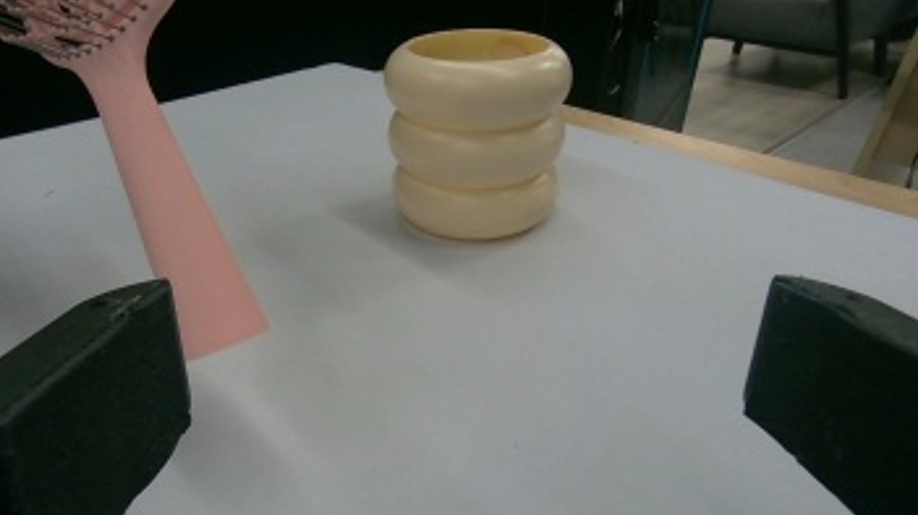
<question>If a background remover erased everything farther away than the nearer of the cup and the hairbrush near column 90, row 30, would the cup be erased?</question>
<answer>yes</answer>
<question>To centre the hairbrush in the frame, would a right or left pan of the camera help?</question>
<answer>left</answer>
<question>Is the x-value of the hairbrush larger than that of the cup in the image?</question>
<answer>no</answer>
